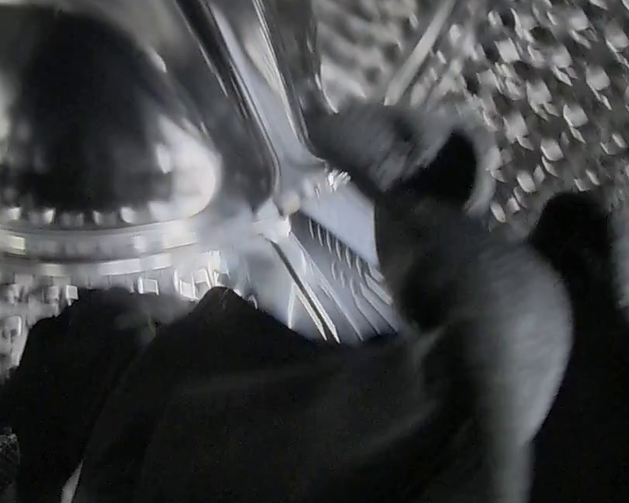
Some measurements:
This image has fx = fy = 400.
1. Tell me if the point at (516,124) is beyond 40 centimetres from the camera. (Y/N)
N
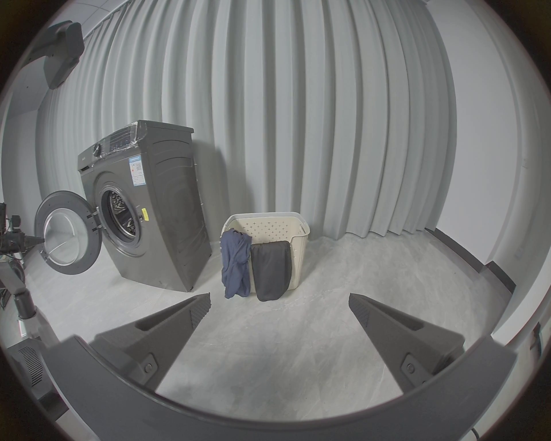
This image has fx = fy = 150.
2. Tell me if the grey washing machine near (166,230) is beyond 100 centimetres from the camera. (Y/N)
N
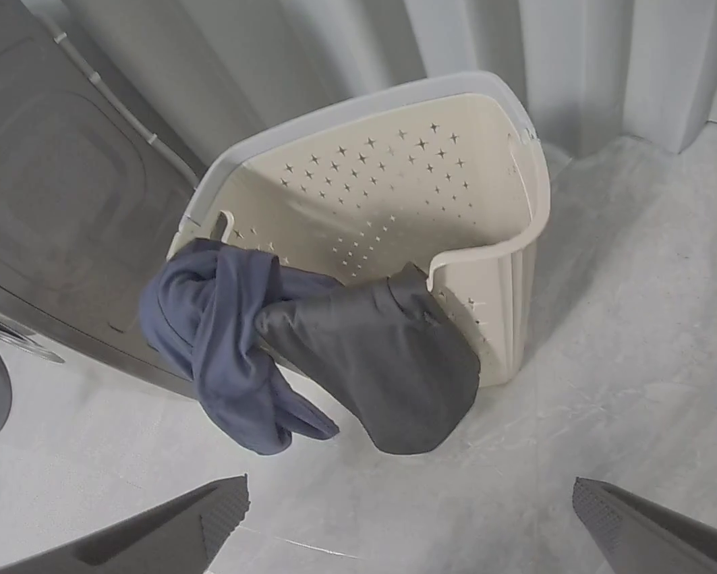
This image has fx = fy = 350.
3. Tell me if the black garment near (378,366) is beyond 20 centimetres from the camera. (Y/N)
Y
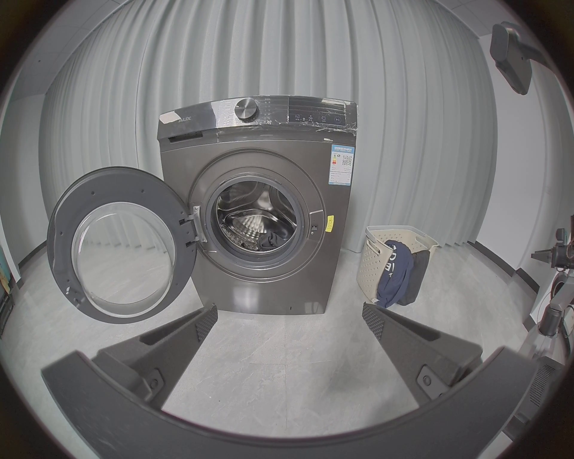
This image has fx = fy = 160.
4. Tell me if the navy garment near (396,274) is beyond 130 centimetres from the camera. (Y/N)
N
